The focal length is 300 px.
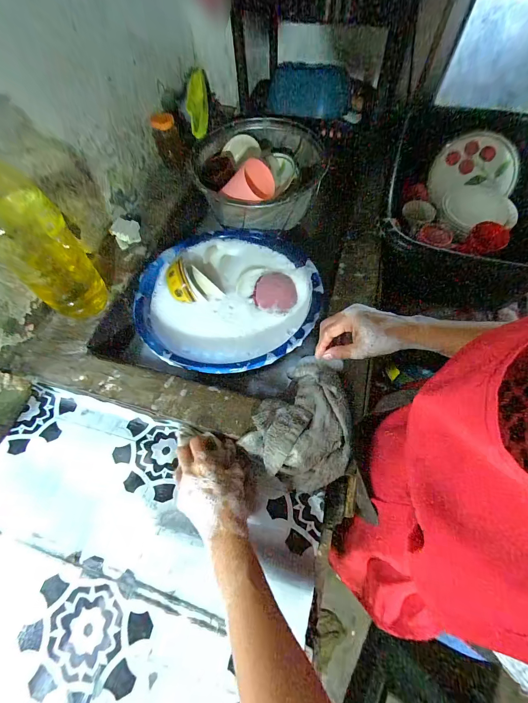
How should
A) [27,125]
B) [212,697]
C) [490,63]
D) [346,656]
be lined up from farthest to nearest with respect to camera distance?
[346,656] > [490,63] > [27,125] > [212,697]

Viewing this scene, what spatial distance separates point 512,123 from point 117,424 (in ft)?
3.87

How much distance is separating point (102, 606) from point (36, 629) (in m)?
0.08

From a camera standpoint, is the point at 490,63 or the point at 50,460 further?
the point at 490,63

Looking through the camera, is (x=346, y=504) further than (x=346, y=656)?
No

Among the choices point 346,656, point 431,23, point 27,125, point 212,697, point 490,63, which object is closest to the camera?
point 212,697

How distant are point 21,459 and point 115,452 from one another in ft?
0.48

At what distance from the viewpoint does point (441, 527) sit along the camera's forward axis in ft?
0.59

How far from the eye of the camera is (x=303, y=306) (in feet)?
1.92

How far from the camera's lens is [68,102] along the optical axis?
525 mm

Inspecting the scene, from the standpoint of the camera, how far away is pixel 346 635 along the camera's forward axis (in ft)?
3.23

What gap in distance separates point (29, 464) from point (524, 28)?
129.9 centimetres

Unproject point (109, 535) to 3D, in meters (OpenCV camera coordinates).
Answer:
(-0.215, 0.256, 0.411)

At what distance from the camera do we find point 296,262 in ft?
2.15

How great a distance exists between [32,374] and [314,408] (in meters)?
0.46

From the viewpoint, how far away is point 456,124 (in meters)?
0.79

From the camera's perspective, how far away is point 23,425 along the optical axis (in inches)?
19.58

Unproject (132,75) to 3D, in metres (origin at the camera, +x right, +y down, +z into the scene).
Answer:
(-0.294, -0.615, 0.658)

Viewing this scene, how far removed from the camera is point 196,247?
0.67 meters

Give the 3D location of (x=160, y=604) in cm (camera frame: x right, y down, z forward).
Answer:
(-12.7, 31.2, 36.5)

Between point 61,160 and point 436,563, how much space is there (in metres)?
0.74

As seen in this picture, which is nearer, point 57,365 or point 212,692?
point 212,692

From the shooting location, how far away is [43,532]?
412 mm
